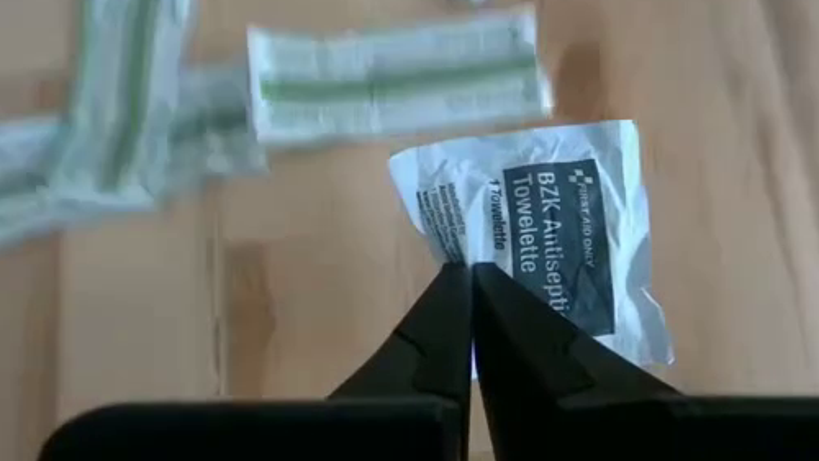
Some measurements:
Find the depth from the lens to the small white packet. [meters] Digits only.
0.109

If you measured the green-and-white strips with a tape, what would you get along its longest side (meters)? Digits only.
0.087

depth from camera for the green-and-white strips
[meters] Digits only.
0.159

